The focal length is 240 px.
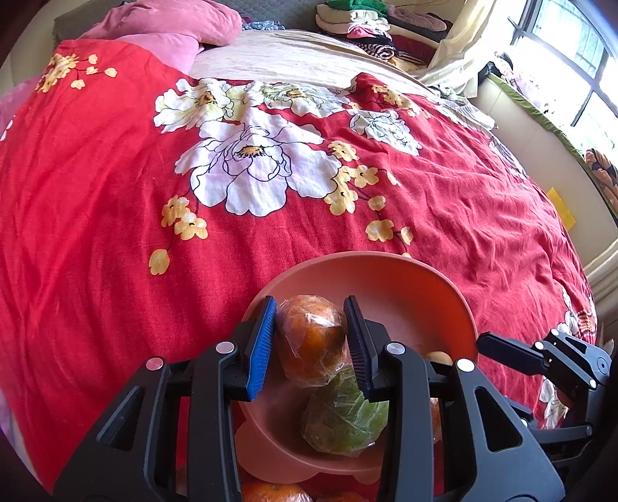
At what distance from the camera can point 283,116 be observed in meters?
0.252

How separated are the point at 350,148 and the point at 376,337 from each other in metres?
0.193

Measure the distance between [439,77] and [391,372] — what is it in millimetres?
1688

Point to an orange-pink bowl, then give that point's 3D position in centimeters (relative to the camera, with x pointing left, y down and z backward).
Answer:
(417, 286), at (-7.4, 2.6, -14.8)

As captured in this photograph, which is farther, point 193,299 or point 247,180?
point 247,180

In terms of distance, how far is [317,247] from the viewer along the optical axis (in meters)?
0.165

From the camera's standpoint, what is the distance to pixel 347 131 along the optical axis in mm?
253

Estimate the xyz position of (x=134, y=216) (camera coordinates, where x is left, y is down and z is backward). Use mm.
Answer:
(133, -23, -145)

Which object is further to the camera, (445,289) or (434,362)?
(445,289)

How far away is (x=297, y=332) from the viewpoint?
0.323 ft

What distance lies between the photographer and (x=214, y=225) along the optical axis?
153 millimetres

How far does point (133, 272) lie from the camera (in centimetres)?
12.3

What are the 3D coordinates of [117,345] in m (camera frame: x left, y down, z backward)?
(0.114, 0.058, -0.098)

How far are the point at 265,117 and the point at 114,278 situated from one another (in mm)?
224

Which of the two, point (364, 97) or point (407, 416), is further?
point (364, 97)

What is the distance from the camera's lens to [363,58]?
626 millimetres

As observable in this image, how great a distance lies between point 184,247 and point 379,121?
0.921 ft

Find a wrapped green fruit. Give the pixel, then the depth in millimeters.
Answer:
(344, 417), 87 millimeters

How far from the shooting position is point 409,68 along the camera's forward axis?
1.146 m
